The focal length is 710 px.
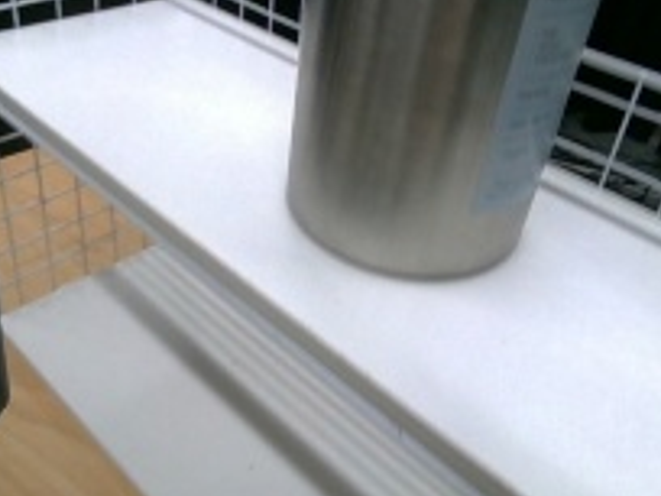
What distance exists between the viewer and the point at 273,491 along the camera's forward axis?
38.5 cm

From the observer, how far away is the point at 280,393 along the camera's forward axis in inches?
17.17

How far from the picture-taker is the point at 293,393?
437 millimetres

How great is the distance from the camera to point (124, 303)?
483 millimetres

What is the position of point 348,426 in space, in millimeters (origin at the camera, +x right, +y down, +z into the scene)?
(10, 105, 424)

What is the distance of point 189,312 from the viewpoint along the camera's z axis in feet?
1.586

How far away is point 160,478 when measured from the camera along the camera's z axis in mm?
382

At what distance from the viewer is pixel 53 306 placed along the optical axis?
47.3 cm

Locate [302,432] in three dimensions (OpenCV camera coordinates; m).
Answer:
(-0.017, 0.107, 0.415)

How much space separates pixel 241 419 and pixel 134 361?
0.081 m

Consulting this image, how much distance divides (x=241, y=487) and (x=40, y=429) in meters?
0.128

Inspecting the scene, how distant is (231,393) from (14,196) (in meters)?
0.297

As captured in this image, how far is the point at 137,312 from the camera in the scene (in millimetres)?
477

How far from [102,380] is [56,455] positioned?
0.164 ft

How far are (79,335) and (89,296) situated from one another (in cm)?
3.8

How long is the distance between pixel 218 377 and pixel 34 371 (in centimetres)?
11.8

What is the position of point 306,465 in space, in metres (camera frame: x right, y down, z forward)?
(-0.014, 0.121, 0.399)

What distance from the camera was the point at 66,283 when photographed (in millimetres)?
504

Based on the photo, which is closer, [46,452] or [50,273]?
[46,452]
